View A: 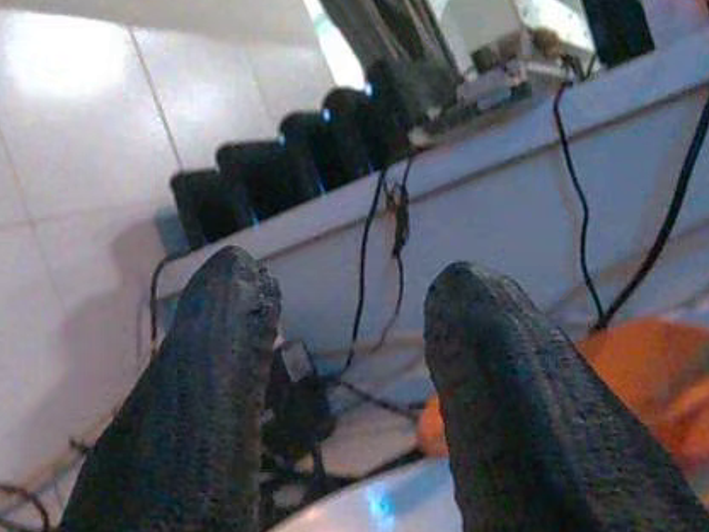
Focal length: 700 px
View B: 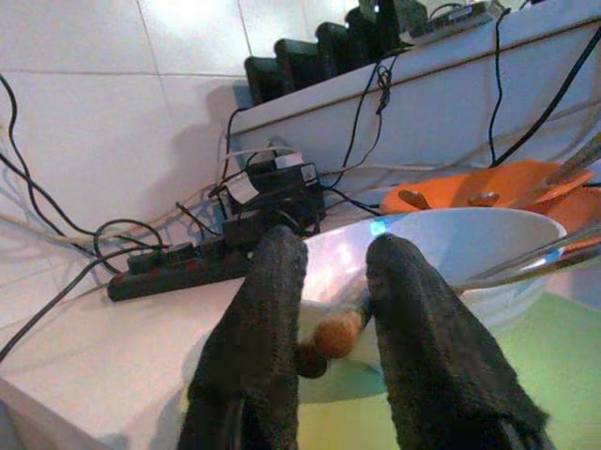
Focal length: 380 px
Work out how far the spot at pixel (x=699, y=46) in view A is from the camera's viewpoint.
20.0 inches.
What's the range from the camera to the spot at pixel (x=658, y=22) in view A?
22.6 inches.
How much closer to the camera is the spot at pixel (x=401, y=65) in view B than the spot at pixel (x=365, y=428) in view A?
4.7 inches.
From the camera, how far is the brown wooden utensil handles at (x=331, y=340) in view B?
3.0 inches.
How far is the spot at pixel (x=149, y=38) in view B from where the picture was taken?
27.2 inches.
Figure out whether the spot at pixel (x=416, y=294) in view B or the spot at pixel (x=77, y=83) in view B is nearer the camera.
The spot at pixel (x=416, y=294) in view B.
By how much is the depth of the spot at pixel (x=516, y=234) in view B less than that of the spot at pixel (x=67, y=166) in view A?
23.1 inches.
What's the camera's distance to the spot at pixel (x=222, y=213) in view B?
29.6 inches.
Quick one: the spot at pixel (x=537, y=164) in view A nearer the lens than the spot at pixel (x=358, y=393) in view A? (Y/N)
Y.
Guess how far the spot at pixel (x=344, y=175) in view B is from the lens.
26.7 inches.
